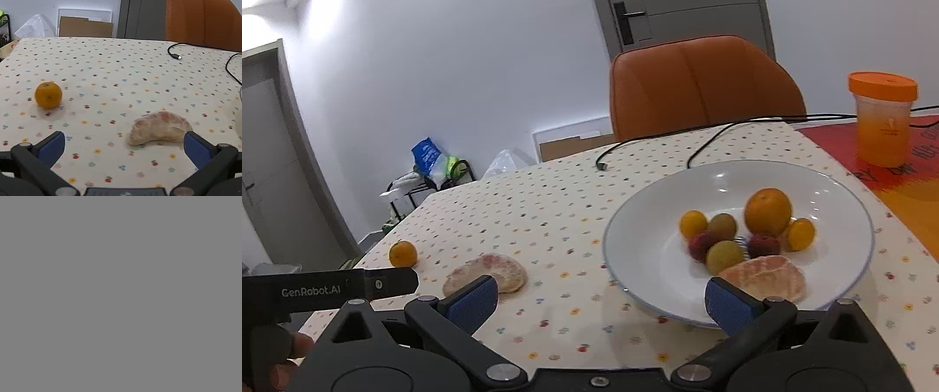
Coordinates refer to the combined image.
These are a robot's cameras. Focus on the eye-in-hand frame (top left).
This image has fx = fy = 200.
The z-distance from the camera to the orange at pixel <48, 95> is 26 centimetres.
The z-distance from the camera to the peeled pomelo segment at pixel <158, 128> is 25 centimetres.
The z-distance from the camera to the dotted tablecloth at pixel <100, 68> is 38 centimetres.
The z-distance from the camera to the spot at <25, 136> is 23 centimetres.
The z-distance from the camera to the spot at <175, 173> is 21 centimetres.
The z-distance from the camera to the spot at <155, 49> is 49 centimetres.
